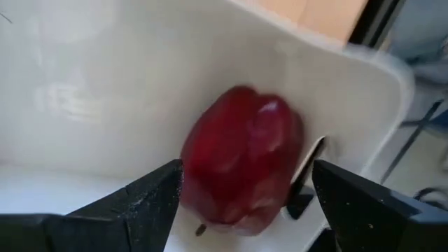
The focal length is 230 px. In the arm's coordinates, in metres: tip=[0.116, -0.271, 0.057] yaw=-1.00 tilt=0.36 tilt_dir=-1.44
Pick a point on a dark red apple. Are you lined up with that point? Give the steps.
Dark red apple: at (242, 164)
Spot straight below the gripper: (240, 158)
Error right in the picture ≈ 0.000 m
Error up in the picture ≈ -0.004 m
Picture right, in the arm's axes = (cos(yaw), sin(yaw)) = (cos(-1.00), sin(-1.00)) = (0.540, -0.841)
Picture up, in the arm's axes = (-sin(yaw), cos(yaw)) = (0.841, 0.540)
Move = error right × picture right + error up × picture up = 0.000 × (0.540, -0.841) + (-0.004) × (0.841, 0.540) = (-0.003, -0.002) m
Goal = tip + move = (0.116, -0.271) + (-0.003, -0.002) = (0.113, -0.273) m
Length of the move = √((-0.003)² + (-0.002)²) = 0.004 m
Lined up (within 0.02 m)? 0.004 < 0.02, so yes
